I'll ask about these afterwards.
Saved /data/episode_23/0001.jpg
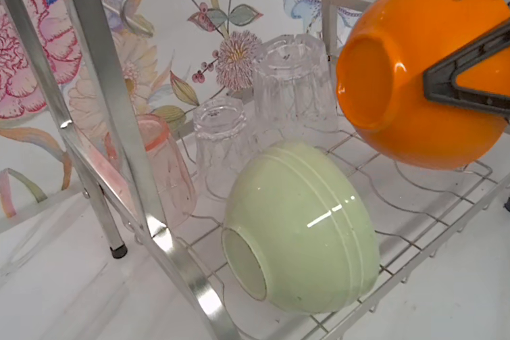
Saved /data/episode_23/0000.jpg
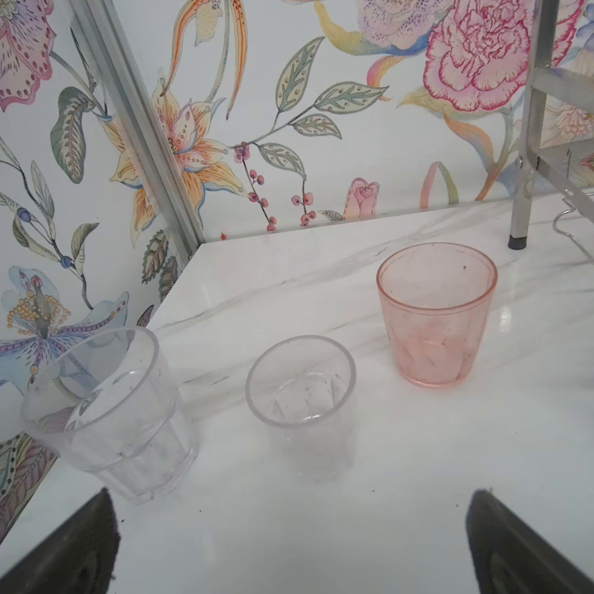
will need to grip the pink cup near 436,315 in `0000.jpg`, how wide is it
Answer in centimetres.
6.8
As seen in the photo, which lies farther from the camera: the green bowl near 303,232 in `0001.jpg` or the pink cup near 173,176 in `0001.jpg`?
pink cup
